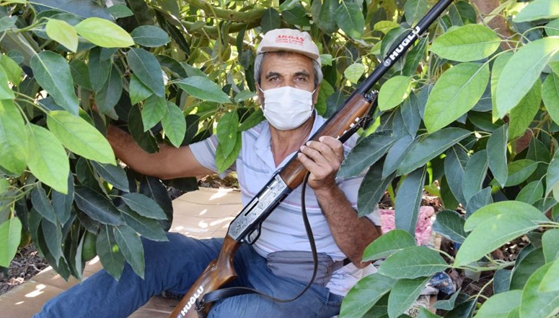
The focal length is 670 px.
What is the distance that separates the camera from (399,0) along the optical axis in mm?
2031

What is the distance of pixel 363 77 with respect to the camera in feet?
7.45

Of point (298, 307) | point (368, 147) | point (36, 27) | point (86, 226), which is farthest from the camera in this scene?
point (298, 307)

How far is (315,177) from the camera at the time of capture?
1791mm

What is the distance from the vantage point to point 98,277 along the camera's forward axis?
6.90 ft

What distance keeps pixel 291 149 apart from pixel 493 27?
69cm

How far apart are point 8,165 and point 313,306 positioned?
138 cm

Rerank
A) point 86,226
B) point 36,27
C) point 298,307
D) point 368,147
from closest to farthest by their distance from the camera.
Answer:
1. point 36,27
2. point 368,147
3. point 86,226
4. point 298,307

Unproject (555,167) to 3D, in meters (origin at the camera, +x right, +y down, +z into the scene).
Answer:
(0.37, 0.01, 0.88)

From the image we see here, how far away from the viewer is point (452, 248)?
2.79 metres

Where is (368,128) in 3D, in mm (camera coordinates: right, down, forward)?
(230, -79, 1725)

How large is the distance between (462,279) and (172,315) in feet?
3.66

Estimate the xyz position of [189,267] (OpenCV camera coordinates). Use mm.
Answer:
(-302, 365, 2263)

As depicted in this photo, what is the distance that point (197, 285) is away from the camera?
6.84 feet

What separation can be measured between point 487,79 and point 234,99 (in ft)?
4.02

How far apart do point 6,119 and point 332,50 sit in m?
1.70

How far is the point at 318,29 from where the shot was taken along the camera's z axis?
219 cm

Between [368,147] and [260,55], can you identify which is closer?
[368,147]

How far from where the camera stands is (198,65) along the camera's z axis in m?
2.63

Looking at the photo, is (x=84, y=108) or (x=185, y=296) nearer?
(x=84, y=108)

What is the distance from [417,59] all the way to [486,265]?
46 cm

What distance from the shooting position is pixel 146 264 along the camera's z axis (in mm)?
2174

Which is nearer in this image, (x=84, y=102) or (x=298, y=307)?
(x=84, y=102)
